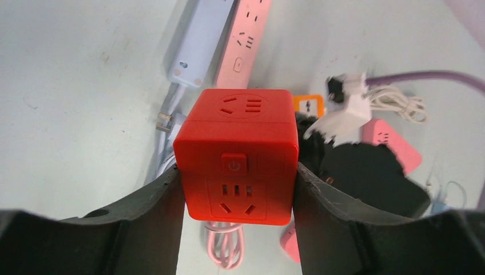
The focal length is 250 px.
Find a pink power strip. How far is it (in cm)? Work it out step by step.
Position in the image: (238, 57)
Opposite edges: (227, 39), (257, 48)
Span in pixels = sqrt((257 - 227)^2 + (48 - 39)^2) = 31 px
Actual span ≈ 4.3 cm
Distance = focal length * actual span / span in pixels = 250 * 4.3 / 31 = 34.7 cm
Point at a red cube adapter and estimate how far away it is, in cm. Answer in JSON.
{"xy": [236, 141], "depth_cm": 11.0}
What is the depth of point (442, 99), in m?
0.57
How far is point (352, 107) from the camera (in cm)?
23.4
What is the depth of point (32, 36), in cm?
26.7
